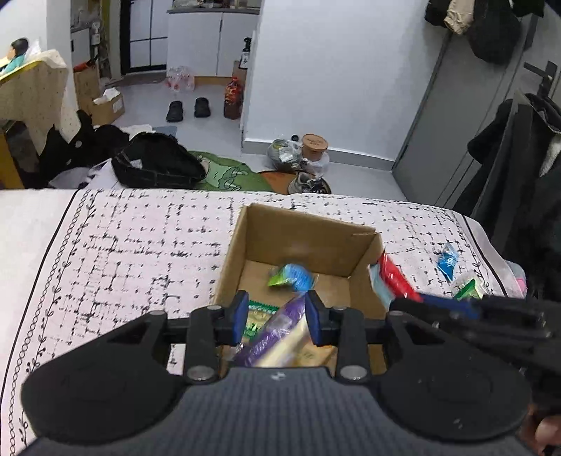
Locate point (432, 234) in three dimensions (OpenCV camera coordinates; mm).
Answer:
(293, 0, 434)

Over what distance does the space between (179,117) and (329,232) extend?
159.3cm

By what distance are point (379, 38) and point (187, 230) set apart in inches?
49.10

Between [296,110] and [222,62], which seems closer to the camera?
[296,110]

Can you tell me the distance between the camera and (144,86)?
6.444ft

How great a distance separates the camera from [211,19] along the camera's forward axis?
1612 millimetres

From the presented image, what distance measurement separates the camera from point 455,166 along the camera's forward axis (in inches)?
38.80

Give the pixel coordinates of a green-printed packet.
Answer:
(259, 316)

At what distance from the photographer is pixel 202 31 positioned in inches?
66.46

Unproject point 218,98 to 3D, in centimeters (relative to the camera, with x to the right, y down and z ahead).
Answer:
(-46.7, -107.2, 182.7)

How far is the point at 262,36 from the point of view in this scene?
92.2 centimetres

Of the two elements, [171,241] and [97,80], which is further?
[97,80]

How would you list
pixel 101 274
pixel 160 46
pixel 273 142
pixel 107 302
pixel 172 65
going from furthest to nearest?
1. pixel 160 46
2. pixel 172 65
3. pixel 273 142
4. pixel 101 274
5. pixel 107 302

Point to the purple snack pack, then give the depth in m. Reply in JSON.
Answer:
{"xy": [277, 333], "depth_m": 0.230}

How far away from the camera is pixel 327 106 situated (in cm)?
121.5

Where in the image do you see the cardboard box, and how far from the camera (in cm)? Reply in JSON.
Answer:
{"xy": [298, 246], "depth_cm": 31.7}

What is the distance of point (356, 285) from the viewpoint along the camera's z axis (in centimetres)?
31.6

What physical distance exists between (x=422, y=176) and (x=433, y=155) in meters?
0.140

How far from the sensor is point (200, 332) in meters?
0.080

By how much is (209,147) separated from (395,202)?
1.137m
